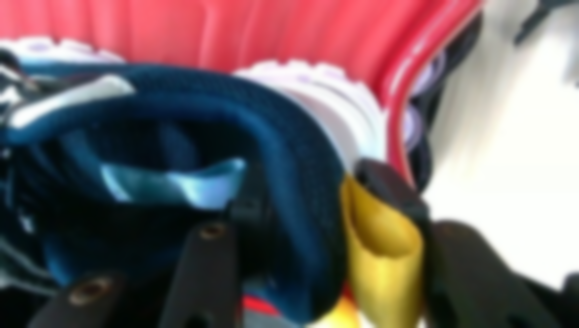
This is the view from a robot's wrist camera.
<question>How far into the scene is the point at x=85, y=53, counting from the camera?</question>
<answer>It's about 14.9 cm away.</answer>
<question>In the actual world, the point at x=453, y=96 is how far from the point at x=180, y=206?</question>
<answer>Somewhere around 41.9 cm.</answer>
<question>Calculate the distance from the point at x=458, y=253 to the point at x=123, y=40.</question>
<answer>My estimate is 17.4 cm.</answer>
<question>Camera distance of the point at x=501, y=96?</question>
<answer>It's roughly 38.7 cm from the lens.</answer>
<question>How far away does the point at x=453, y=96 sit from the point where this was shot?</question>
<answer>Close to 41.1 cm.</answer>
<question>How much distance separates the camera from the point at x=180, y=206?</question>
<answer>Close to 10.7 cm.</answer>
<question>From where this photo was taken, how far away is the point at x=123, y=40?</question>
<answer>Its depth is about 15.3 cm.</answer>
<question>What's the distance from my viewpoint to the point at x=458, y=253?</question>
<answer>It's roughly 6.3 cm from the lens.</answer>
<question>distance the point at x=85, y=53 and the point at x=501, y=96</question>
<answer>Roughly 45.2 cm in a straight line.</answer>
